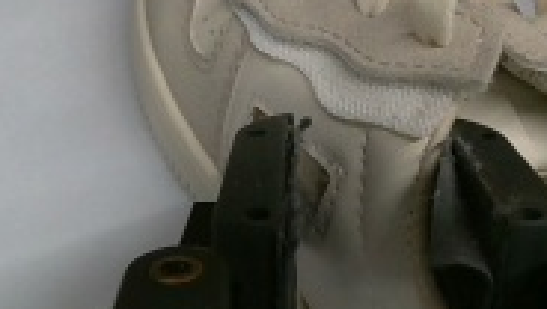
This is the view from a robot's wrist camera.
Input: How far is the upright shoe located at (382, 63) located from point (167, 194), in cm? No need to be exact. Reply in plain English.
Output: The real-world distance between the upright shoe located at (382, 63) and point (167, 194) is approximately 8 cm.
Input: Distance from camera: which is greater, point (37, 283) or point (518, 120)? Reply in plain English.
Output: Comparing point (37, 283) with point (518, 120), the object at greater depth is point (37, 283).
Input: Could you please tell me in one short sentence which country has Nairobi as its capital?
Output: Nairobi is the capital of Kenya.
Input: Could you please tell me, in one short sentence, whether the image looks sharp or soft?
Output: The image looks rather soft and low in resolution.
Input: Point (46, 236) — depth, in cm? No need to be exact. Reply in plain English.
Output: The camera is separated from point (46, 236) by 14 cm.
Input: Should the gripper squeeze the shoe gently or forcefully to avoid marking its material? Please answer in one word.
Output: Gently
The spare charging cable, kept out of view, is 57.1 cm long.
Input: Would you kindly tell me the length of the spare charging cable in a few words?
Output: 57.1 cm
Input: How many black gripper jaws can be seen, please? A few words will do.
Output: Two gripper jaws
Input: Work out how far the upright shoe located at (382, 63) is from the camera's viewpoint. In cm, please. No need to be exact. Reply in plain English.
Output: Along the camera's viewing axis, the upright shoe located at (382, 63) is 10 cm out.
